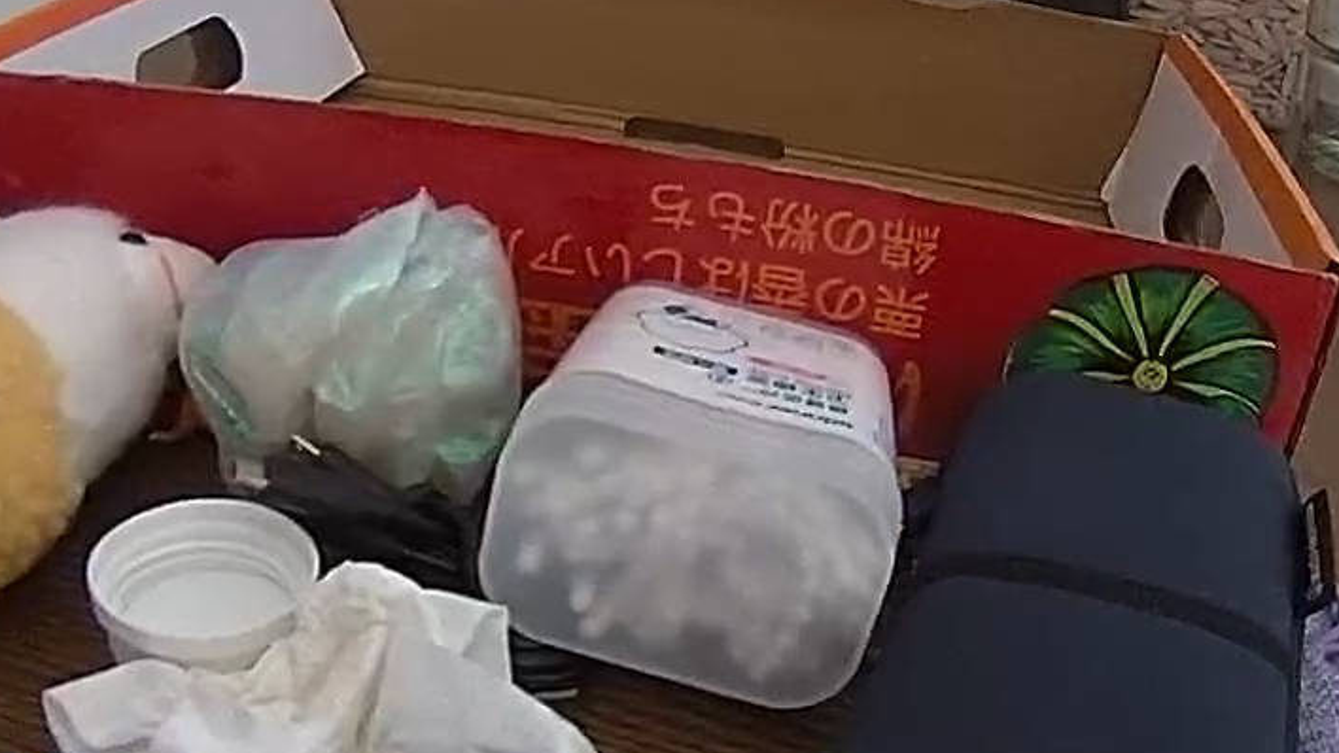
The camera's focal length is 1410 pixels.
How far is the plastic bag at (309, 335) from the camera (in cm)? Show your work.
True span ≈ 6.5 cm
Edge pixels: (181, 324), (520, 355)
Span in pixels = √((520 − 181)² + (355 − 324)²) = 340 px
Distance from the camera = focal length × true span ÷ span in pixels = 1410 × 6.5 ÷ 340 = 27.0 cm
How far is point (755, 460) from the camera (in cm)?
22.1
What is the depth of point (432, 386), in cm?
25.9
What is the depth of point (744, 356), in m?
0.251
